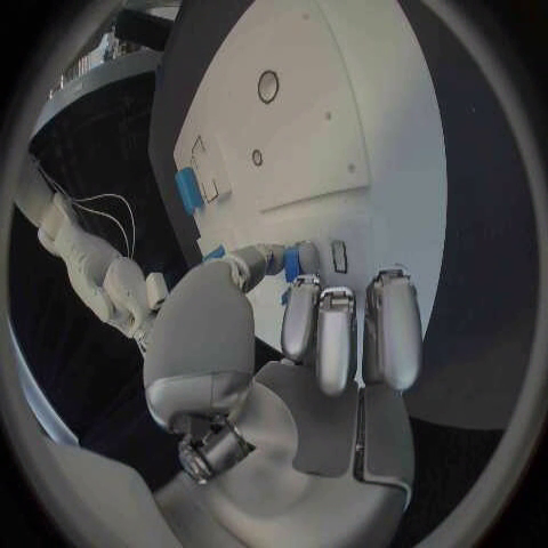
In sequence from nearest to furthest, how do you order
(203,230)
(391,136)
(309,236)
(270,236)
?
(391,136)
(309,236)
(270,236)
(203,230)

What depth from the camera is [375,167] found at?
0.08m

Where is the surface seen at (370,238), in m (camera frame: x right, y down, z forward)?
(0.069, -0.020, 0.099)

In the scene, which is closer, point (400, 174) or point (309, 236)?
point (400, 174)

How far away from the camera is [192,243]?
0.39 metres

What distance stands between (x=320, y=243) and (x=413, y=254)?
0.07 m

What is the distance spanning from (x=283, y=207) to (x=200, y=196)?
6.91 inches

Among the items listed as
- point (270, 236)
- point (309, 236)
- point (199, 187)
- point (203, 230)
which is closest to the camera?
point (309, 236)

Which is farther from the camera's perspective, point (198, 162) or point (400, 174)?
point (198, 162)

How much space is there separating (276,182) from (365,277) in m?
0.10

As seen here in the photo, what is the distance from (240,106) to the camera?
112 millimetres

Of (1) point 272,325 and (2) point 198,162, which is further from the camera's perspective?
(1) point 272,325

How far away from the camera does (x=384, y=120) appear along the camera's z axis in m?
0.06

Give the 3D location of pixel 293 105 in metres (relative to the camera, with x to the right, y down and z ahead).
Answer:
(0.013, -0.095, 0.085)

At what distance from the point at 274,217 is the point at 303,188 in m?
0.05

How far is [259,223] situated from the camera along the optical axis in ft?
0.56

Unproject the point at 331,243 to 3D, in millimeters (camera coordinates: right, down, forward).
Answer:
(46, -19, 122)

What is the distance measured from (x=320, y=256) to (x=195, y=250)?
36.5 centimetres

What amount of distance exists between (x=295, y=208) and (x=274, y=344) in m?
0.21

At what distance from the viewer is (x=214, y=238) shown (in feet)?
0.88

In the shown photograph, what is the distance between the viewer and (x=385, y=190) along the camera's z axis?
0.261 feet

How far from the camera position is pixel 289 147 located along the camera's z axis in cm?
10.4

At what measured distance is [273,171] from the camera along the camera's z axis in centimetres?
12.4
